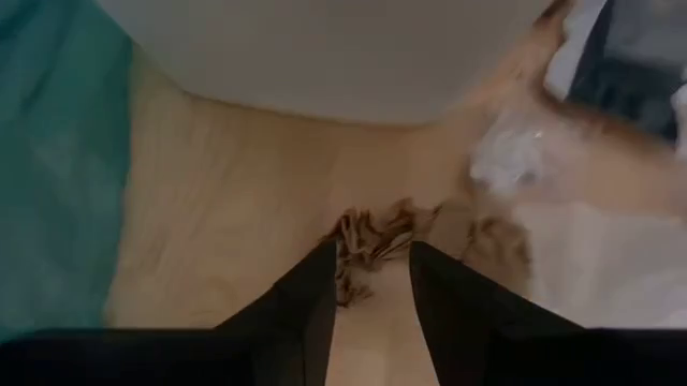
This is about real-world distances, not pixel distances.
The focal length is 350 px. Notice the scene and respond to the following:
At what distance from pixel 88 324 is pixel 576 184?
11.02 inches

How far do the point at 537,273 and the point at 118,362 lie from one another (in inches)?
8.25

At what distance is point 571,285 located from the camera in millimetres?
195

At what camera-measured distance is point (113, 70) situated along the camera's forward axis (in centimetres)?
20.4

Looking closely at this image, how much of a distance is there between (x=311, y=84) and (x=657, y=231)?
21.8 cm

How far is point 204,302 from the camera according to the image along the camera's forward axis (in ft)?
0.608

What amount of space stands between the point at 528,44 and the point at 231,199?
0.704 feet

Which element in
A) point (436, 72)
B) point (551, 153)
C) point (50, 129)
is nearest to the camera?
point (436, 72)

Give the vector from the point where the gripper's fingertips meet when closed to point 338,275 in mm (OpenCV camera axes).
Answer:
(-14, 24, 82)

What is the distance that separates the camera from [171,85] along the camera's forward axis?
211 millimetres

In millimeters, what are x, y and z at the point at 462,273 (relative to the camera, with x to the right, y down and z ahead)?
(27, 18, 81)

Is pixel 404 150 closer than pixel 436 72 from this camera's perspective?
No

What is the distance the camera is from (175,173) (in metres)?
0.200

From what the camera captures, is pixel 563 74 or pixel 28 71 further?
pixel 563 74

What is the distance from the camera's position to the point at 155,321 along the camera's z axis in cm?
18.2

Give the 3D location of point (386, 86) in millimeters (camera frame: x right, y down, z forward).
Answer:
(20, -52, 165)

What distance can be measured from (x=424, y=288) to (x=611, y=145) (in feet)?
0.650

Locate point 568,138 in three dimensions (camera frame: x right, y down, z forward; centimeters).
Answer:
(13.8, -3.6, 21.4)

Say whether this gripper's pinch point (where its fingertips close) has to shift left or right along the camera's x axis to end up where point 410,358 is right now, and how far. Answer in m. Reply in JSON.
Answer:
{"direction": "right", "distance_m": 0.024}

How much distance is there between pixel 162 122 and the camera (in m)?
0.206

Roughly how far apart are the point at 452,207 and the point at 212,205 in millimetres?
138

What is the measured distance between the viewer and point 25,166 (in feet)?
0.549

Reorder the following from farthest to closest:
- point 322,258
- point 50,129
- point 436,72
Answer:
point 50,129
point 436,72
point 322,258

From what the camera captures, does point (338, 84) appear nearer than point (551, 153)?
Yes

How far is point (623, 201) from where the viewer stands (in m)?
0.207

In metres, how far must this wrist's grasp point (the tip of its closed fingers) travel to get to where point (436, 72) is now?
0.088

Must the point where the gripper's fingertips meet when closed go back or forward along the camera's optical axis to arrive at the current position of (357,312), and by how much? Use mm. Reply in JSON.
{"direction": "forward", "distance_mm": 78}
